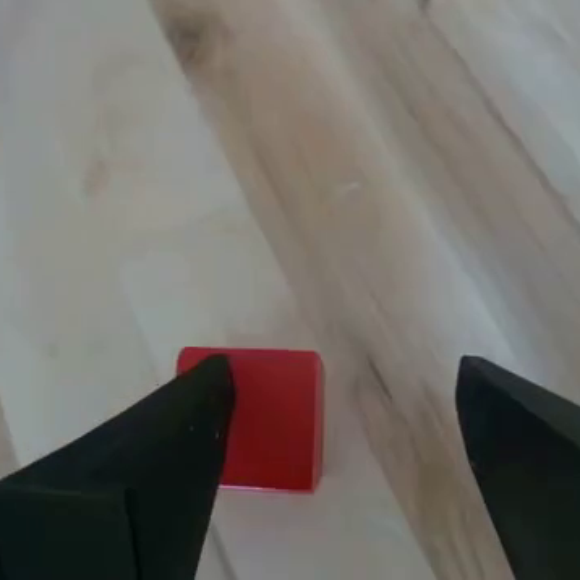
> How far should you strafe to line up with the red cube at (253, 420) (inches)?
0.8 in left, approximately.
